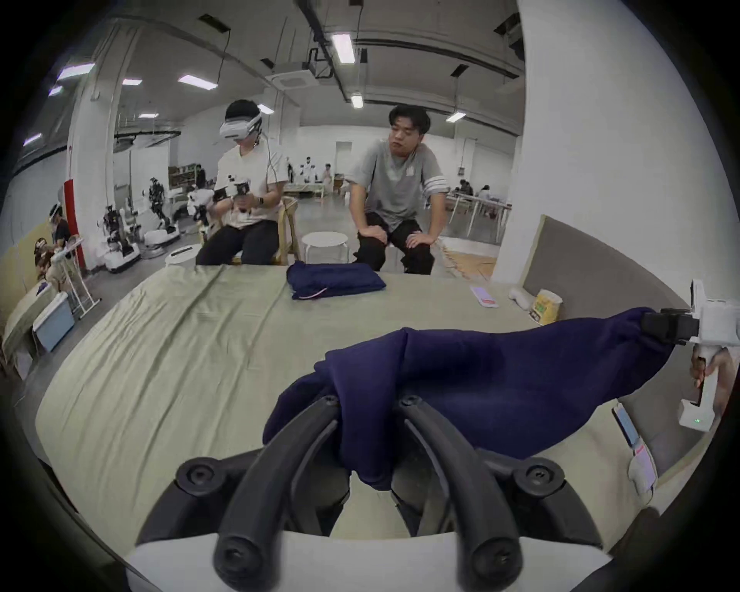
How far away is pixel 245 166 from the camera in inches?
36.16

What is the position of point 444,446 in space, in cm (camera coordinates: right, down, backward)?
(2.5, 5.1, -6.0)

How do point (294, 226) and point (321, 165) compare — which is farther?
point (321, 165)

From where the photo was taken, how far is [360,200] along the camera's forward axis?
107.6cm

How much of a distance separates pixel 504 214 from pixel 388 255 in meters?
4.048

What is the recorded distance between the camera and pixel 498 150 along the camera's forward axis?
19.241ft

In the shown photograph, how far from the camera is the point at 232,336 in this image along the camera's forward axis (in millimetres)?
511

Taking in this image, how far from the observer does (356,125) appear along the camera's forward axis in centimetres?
593.3

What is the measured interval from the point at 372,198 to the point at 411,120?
488mm

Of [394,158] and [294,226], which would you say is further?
[294,226]

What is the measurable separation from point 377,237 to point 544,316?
83.3cm

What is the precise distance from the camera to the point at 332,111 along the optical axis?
18.296 ft

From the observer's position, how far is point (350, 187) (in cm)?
107.5

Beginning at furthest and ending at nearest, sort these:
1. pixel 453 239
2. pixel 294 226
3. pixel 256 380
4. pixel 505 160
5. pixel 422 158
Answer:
pixel 505 160 > pixel 453 239 > pixel 294 226 > pixel 422 158 > pixel 256 380

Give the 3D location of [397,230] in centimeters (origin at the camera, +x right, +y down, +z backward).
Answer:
(16.2, -39.1, -125.3)

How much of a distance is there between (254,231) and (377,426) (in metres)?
1.216

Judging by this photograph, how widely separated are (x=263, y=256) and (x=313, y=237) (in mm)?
434

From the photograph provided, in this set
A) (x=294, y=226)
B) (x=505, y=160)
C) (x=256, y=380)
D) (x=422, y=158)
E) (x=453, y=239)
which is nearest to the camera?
(x=256, y=380)

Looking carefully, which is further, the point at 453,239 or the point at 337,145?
the point at 337,145

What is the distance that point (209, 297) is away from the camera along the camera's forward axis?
649 millimetres

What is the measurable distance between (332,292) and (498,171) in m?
8.484

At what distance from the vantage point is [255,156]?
35.95 inches

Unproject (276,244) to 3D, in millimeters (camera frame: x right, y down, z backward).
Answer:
(-494, -278, -1071)
